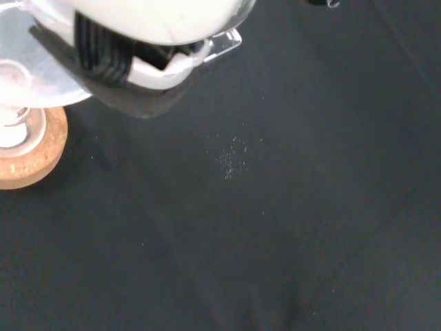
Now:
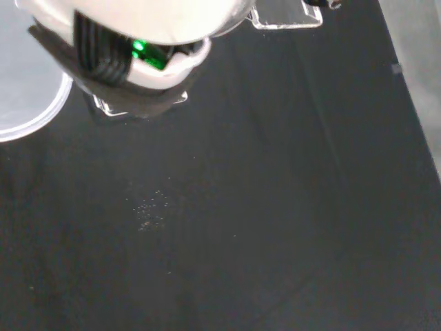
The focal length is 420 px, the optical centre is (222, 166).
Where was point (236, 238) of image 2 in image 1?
[322, 169]
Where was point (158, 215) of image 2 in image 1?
[240, 161]
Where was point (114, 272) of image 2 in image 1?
[211, 218]
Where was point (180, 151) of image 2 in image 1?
[246, 96]
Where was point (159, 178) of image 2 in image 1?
[232, 126]
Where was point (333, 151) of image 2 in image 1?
[412, 60]
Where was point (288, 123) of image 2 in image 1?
[354, 42]
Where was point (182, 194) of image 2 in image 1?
[258, 136]
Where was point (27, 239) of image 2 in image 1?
[129, 202]
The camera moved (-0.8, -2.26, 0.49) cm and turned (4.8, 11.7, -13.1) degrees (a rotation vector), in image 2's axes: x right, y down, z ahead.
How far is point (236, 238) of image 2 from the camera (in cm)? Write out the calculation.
In image 1: (322, 169)
Lens distortion: small
With the camera's turn undone = (322, 169) rotated by (-4.8, -11.7, 13.1) degrees = (228, 216)
Disparity in y = 216 − 238 = -22 px
Pixels from centre = 216 − 166 = 50 px
Depth = (focal length × move down − pixels from centre × move ahead) / disparity = (420 × (-2.26) − 50 × 0.49) / (-22) = (-949.2 − 24.5) / (-22) = -973.7 / (-22) = 44.3 cm
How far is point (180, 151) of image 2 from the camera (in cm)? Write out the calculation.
In image 1: (246, 96)
Lens distortion: small
With the camera's turn undone = (246, 96) rotated by (-4.8, -11.7, 13.1) degrees = (172, 129)
Disparity in y = 129 − 151 = -22 px
Pixels from centre = 129 − 166 = -37 px
Depth = (focal length × move down − pixels from centre × move ahead) / disparity = (420 × (-2.26) − (-37) × 0.49) / (-22) = (-949.2 − (-18.13)) / (-22) = -931.07 / (-22) = 42.3 cm
